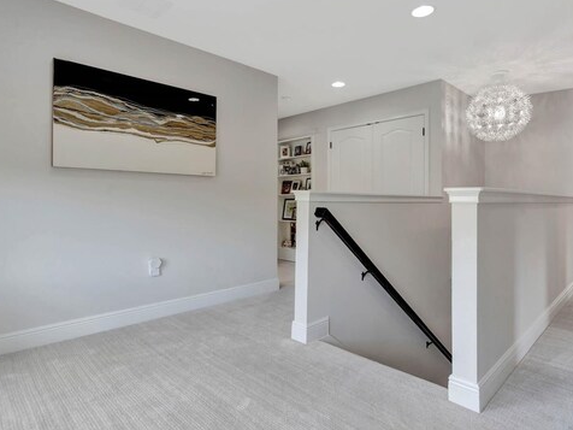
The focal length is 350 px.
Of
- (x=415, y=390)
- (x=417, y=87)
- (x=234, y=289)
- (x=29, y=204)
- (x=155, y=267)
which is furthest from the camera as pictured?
(x=417, y=87)

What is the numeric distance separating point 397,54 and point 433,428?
121 inches

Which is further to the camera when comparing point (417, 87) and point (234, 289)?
point (417, 87)

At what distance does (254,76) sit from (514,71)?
2.79m

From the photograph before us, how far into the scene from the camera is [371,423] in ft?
5.09

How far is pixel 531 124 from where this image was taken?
459 centimetres

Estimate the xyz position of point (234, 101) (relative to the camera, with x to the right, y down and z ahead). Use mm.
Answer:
(-522, -1137, 3498)

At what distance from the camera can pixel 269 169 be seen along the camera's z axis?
3797mm

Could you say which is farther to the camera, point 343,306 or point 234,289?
point 234,289

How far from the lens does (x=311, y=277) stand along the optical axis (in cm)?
246

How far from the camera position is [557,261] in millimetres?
3226

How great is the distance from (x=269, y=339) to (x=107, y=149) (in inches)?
72.5

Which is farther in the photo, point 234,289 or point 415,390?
point 234,289

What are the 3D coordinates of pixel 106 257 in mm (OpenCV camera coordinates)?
(-1374, 319, 2720)

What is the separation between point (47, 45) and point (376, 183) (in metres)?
3.74

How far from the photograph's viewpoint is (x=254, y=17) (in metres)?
2.64

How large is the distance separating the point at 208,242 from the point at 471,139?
12.0ft

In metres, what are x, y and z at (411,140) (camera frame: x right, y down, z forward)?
(1.54, -0.92, 4.27)

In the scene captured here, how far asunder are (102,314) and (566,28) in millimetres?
4287

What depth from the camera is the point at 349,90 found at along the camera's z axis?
4464mm

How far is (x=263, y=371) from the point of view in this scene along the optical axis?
2.04 meters

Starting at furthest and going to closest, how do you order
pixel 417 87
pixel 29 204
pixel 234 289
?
1. pixel 417 87
2. pixel 234 289
3. pixel 29 204

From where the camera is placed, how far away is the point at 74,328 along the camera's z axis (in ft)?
8.41
